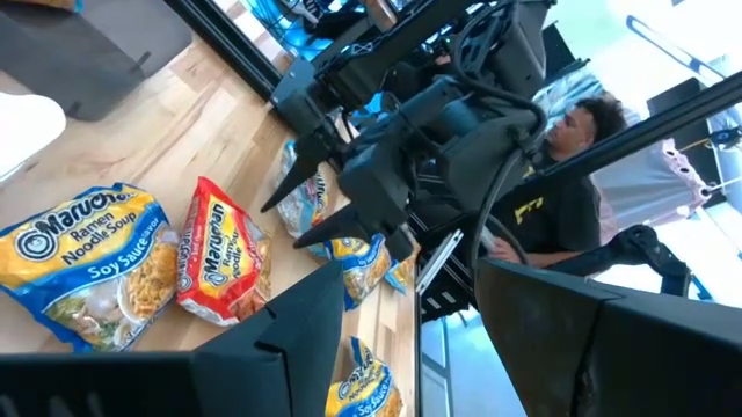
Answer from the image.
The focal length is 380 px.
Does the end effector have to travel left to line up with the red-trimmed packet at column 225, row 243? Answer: yes
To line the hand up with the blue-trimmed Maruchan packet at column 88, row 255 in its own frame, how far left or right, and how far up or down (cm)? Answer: The gripper should go 21.9 cm to the left and 6.6 cm down.
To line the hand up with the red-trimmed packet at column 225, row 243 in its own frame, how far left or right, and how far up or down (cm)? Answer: Aligning the claw with the red-trimmed packet at column 225, row 243 in the gripper's own frame takes 15.2 cm to the left and 9.4 cm down.
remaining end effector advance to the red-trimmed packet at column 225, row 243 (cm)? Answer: Around 22.7 cm to go.
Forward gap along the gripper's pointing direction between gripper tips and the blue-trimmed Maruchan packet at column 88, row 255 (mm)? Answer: 146 mm along the approach axis.
